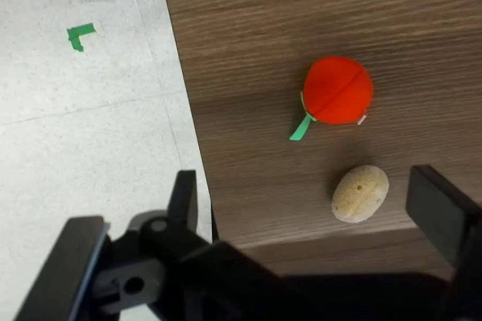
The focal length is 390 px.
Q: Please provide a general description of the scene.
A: A round red-orange fabric object with a green tab and an oval tan object rest on a brown wood-grain surface. A white surface with a small piece of green tape occupies the left side. Black parts of a gripper are visible along the lower edge.
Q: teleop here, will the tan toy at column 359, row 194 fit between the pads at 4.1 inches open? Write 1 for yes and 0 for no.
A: 1
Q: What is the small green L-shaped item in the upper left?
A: It appears to be a marker made of green tape.
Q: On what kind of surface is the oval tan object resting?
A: A brown wood-grain surface.
